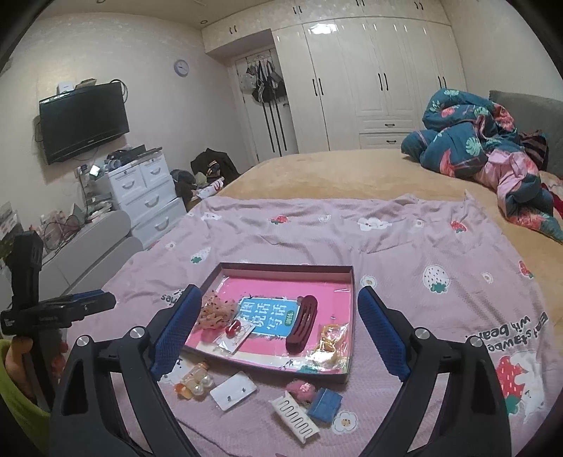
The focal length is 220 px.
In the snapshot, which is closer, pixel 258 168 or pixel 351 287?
pixel 351 287

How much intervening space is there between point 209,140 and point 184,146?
47.8 centimetres

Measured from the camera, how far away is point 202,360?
0.305m

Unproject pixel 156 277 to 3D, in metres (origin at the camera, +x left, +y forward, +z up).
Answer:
(0.346, 0.525, -0.130)

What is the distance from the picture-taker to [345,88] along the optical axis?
81.21 inches

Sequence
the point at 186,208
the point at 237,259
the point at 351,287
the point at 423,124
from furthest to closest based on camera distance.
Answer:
the point at 423,124 > the point at 186,208 > the point at 237,259 > the point at 351,287

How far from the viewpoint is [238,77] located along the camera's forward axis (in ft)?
9.104

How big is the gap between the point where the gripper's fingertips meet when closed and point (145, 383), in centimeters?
9.5

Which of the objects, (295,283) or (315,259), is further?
(315,259)

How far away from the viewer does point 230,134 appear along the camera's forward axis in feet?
9.661

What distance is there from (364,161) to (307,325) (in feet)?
3.888

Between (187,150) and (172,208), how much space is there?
0.945 metres

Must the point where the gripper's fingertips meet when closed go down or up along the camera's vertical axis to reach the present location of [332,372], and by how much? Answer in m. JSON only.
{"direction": "down", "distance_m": 0.169}

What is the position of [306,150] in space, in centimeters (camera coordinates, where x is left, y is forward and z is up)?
(-34.8, 262.8, 103.5)

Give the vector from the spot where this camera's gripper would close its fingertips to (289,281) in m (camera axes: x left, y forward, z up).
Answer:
(-0.021, 0.327, -0.072)

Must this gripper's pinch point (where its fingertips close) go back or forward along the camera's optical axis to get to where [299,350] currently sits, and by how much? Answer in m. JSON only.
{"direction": "forward", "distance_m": 0.173}

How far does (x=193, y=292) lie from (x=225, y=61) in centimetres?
380.8

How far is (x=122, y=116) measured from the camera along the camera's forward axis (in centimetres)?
120.7

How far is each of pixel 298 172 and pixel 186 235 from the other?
0.759m

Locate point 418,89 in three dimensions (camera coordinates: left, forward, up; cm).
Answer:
(-164.6, 174.3, 167.6)

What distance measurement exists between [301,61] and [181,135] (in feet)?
5.502

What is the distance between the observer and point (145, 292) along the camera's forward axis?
1.567ft

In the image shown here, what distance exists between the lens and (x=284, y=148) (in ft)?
10.767

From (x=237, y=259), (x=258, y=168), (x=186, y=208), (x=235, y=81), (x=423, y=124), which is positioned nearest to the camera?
(x=237, y=259)

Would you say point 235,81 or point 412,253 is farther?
point 235,81

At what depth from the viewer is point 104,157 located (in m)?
1.209

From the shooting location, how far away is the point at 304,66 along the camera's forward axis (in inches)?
80.44
